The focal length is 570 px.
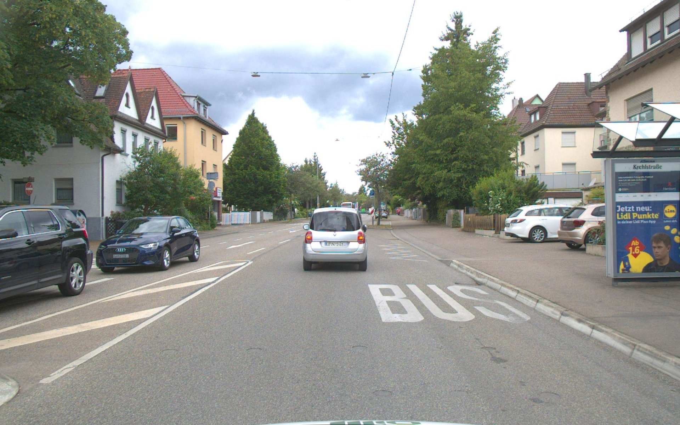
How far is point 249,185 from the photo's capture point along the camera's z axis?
6393 cm

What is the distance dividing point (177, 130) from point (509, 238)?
37831 millimetres

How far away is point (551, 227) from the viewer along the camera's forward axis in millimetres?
23230

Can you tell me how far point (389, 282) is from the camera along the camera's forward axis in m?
12.2

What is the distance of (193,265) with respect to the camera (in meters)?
16.8

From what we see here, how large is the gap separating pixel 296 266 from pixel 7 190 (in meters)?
25.0

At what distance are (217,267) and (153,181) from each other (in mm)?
21206

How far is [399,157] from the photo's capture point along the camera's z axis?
45324 mm

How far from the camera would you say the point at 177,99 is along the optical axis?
51.5m

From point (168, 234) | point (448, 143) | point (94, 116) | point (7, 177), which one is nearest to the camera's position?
point (168, 234)

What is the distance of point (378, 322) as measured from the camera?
7.87m

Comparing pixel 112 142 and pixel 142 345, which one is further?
pixel 112 142

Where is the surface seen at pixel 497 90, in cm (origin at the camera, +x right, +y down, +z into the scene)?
(1085, -807, 4072)

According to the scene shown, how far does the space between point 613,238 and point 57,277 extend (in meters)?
9.86

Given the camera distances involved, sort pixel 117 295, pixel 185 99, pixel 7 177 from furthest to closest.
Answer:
1. pixel 185 99
2. pixel 7 177
3. pixel 117 295

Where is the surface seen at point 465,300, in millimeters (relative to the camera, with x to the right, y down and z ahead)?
(2048, 1492, 9758)

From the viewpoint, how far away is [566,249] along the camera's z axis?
19073mm

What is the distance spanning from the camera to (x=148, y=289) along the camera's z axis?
37.2 feet

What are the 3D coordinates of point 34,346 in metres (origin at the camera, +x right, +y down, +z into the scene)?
(-3.53, 1.49, 6.50)

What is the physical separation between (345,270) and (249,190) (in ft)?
167

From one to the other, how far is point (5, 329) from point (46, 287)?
2.29 meters

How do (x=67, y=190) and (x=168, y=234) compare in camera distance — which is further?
(x=67, y=190)

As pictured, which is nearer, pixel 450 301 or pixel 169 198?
pixel 450 301
